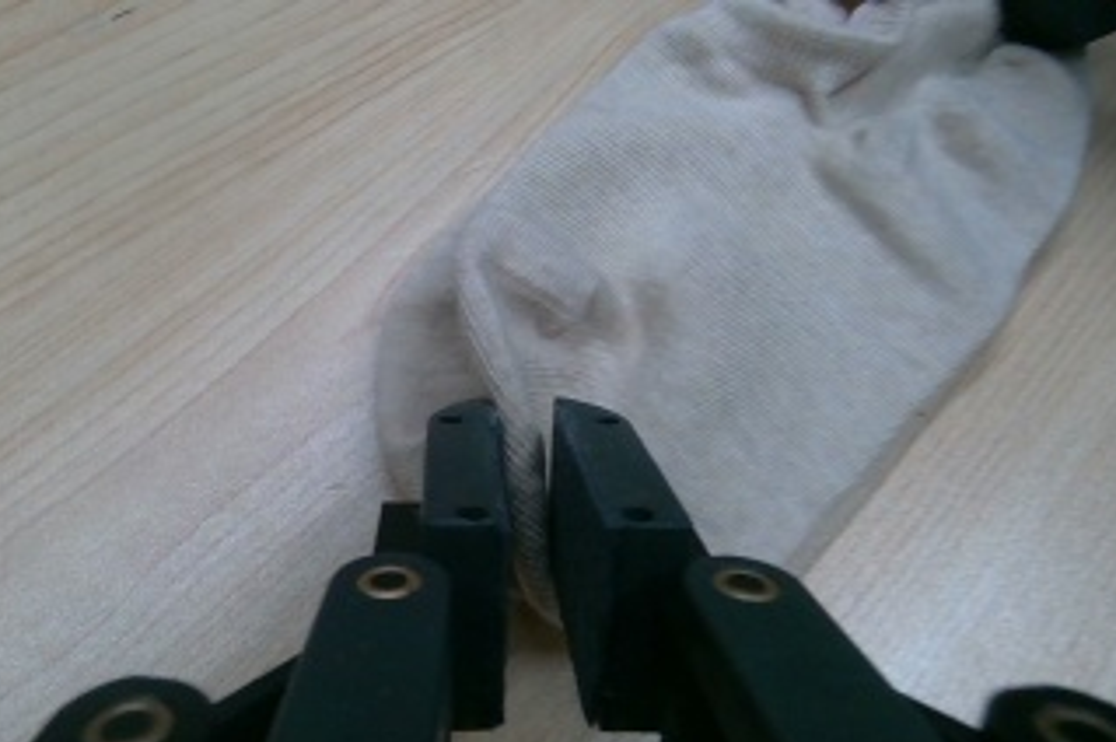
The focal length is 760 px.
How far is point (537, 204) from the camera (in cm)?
14.1
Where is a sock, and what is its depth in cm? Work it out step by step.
Position in the image: (732, 267)
Opposite edges: (562, 122), (912, 429)
Size in pixels = √((912 − 562)² + (429 − 122)²) = 466 px
True size ≈ 8.7 cm
Distance from the camera = focal length × true size / size in pixels = 760 × 8.7 / 466 = 14.2 cm
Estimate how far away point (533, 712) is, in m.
0.12
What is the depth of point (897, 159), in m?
0.16
